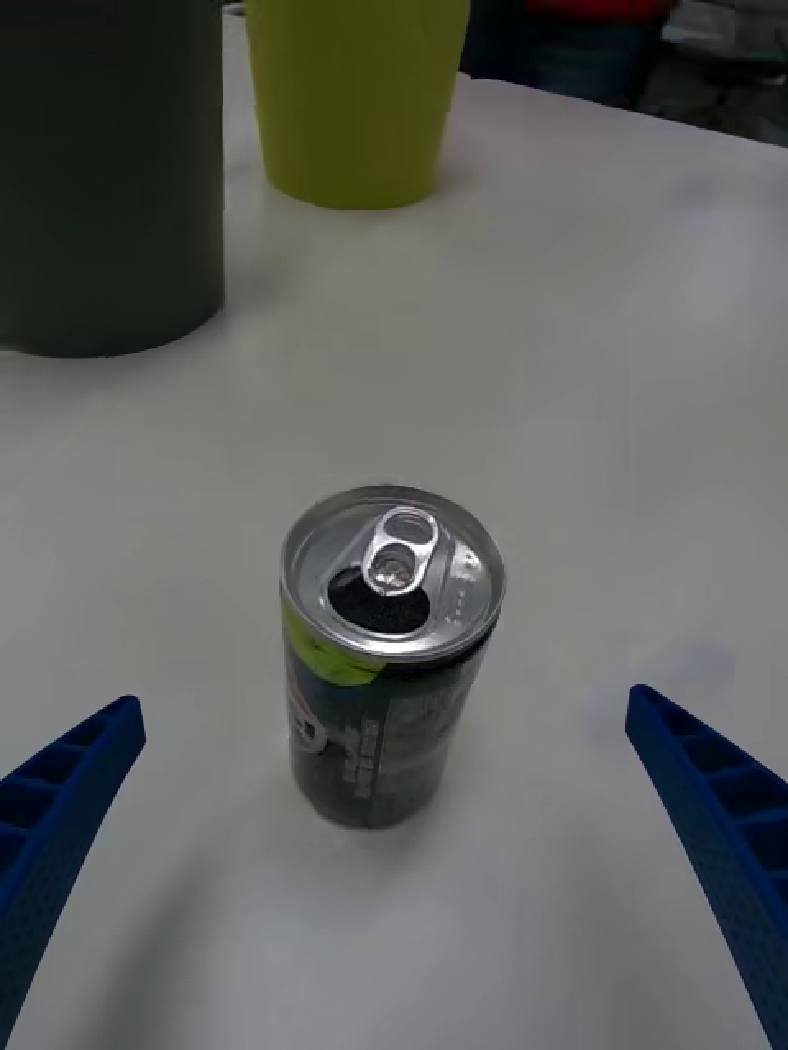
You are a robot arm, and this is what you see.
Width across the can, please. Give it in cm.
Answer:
4.8 cm
